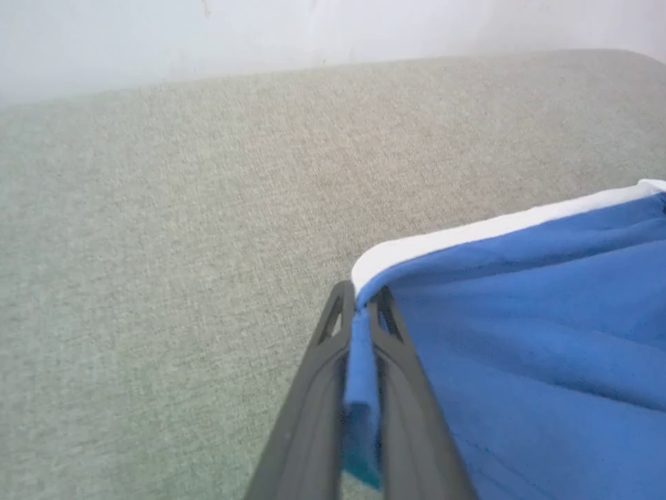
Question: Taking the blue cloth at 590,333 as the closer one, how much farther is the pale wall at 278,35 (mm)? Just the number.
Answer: 236

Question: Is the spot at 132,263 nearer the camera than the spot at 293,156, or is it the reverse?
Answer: spot at 132,263

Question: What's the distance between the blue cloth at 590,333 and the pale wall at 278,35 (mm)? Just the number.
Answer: 397

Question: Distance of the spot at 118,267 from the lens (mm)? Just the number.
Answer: 161

